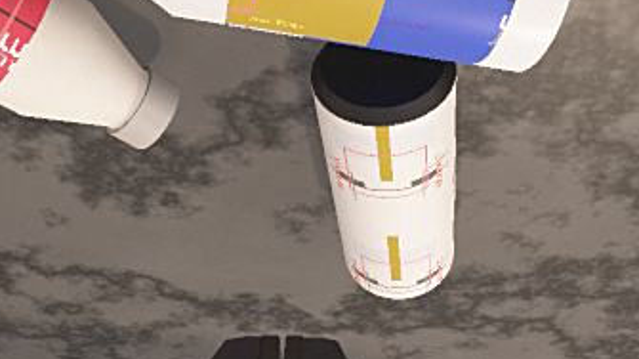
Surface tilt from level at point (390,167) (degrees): 1
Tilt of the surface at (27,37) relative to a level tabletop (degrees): 50
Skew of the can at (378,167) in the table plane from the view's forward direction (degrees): 8
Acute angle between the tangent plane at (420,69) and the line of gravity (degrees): 0
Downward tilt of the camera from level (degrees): 37
